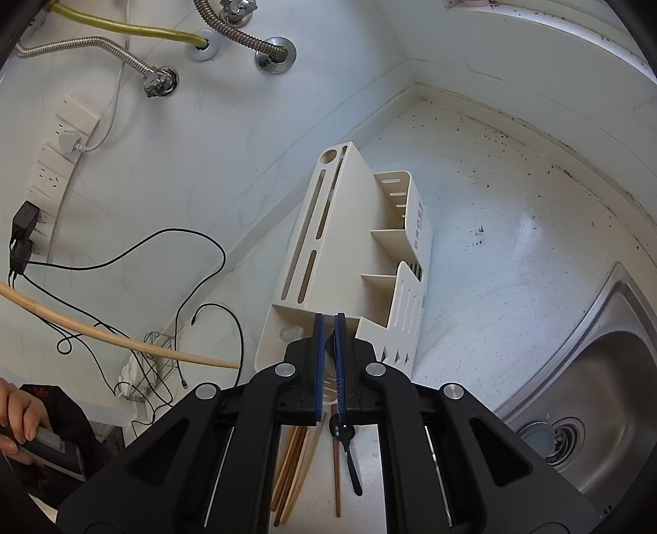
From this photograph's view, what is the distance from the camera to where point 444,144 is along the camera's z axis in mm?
367

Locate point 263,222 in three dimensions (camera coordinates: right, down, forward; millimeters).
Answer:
(-127, -76, 495)

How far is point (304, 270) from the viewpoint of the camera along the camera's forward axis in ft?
0.609

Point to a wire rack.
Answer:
(148,369)

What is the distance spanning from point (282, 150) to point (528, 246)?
0.415m

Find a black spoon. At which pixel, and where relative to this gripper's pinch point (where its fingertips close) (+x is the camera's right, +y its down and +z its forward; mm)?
(349, 452), offset (28, 210, 125)

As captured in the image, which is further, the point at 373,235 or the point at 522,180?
the point at 522,180

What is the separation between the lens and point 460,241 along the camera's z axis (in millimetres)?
295

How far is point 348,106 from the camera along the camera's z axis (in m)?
0.406

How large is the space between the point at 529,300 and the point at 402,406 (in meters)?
0.265

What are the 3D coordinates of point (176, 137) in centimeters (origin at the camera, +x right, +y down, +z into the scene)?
(-23.7, -19.3, 31.1)

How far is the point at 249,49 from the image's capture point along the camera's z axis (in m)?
0.267

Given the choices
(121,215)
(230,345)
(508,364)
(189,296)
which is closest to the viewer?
(508,364)

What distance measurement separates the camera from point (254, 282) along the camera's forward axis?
47.7 cm

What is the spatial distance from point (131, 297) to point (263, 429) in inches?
23.43

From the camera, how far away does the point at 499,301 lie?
0.788ft

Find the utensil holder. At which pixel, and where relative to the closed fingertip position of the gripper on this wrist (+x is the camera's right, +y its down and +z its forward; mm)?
(352,255), offset (21, -41, 87)

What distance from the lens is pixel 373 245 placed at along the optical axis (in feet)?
0.801

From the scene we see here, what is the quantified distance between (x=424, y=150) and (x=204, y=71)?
0.380 metres

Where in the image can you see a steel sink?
(591, 394)

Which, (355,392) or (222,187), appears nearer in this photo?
(355,392)
